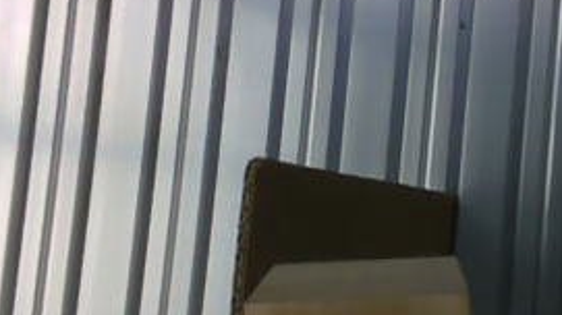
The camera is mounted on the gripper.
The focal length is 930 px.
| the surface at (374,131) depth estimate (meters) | 0.614 |
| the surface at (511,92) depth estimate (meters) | 0.607 |
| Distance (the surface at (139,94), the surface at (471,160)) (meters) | 0.223 |
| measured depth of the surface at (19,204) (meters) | 0.632 |
